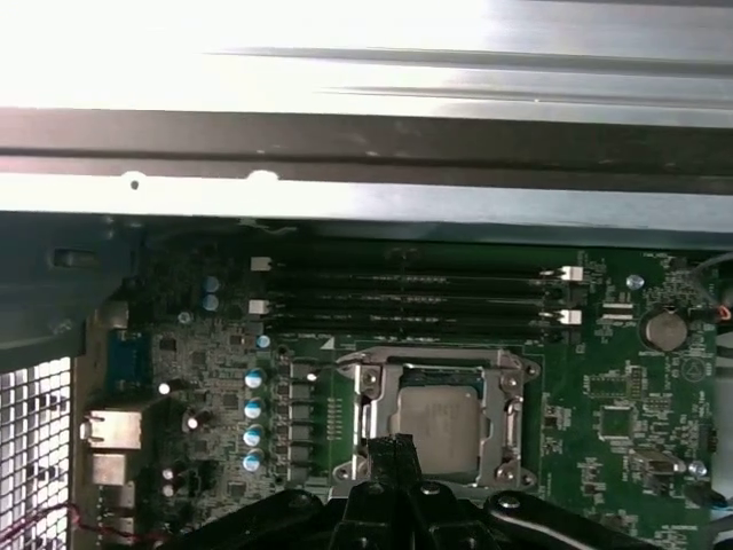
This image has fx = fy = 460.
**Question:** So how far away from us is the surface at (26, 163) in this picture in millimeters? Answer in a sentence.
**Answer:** It's about 81 mm away.

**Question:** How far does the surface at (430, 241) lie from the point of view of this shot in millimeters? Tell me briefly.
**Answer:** 230 mm from the camera.

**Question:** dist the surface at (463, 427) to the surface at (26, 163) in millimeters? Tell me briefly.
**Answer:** Straight line: 202 mm.

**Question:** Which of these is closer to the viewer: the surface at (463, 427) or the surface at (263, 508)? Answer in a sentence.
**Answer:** Pretty sure it's the surface at (263, 508).

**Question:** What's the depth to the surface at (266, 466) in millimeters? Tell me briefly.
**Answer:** Maybe 230 mm.

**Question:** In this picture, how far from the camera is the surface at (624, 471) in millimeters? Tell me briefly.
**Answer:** Depth: 231 mm.

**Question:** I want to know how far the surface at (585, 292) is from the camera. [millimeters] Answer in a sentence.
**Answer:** I'd say 231 mm.

